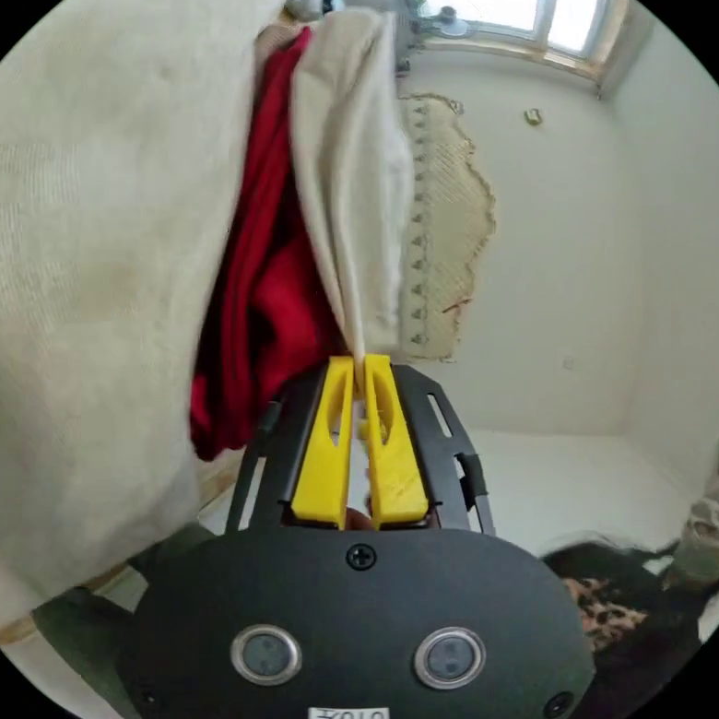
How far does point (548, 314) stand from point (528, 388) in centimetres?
47.5

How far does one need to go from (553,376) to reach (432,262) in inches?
41.28

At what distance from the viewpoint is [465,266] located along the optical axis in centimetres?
133.2

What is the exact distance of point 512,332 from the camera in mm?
1394

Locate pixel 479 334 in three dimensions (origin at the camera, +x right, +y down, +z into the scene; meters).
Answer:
(0.723, -0.151, 1.454)

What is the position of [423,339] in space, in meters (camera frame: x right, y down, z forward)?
(0.380, -0.117, 1.500)

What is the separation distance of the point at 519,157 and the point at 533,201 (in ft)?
0.969

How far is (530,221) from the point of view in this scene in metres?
1.179

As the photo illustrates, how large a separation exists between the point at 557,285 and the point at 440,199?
84.7cm

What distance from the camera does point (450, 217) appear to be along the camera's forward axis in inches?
49.52

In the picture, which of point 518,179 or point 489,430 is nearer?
point 518,179

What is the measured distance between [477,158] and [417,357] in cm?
127.6

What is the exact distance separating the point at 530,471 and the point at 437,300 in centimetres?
107.6

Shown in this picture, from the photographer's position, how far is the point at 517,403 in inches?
58.71

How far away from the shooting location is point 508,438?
1457 millimetres

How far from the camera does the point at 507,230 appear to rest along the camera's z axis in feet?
4.055

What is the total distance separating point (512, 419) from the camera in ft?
5.013

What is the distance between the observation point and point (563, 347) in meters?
1.313

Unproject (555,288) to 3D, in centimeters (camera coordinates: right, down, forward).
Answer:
(116.3, -41.2, 124.2)
